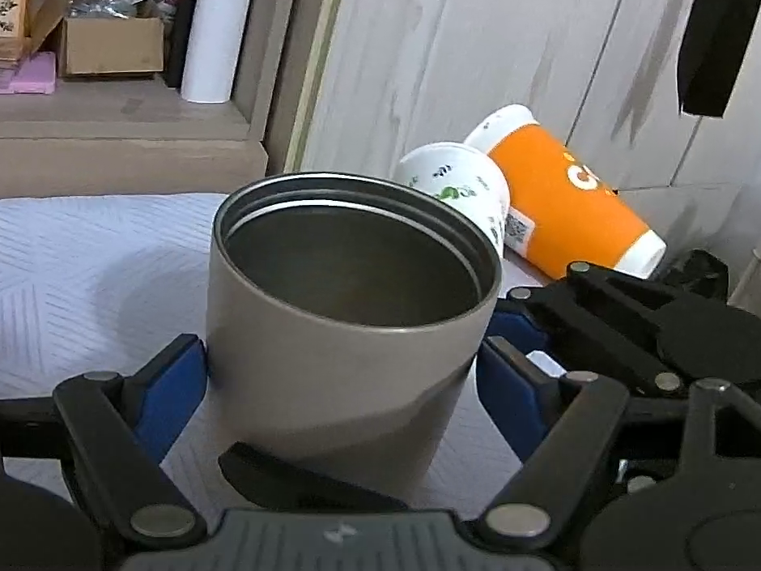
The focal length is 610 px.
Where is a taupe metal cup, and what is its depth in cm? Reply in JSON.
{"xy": [349, 291], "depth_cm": 16.8}
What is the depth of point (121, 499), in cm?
6.3
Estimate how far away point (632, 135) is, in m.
0.847
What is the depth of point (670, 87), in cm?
82.5
